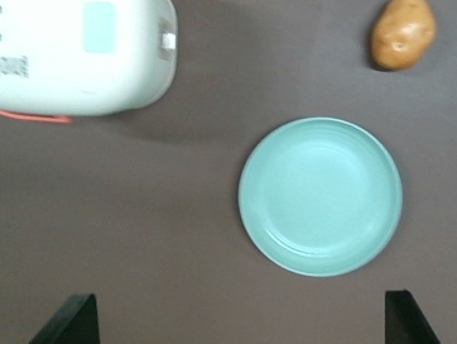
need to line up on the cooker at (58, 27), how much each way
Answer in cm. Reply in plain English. Approximately 18.8 cm to the left and 10.0 cm up.
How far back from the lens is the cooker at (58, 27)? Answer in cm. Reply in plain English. Depth: 43.5 cm.
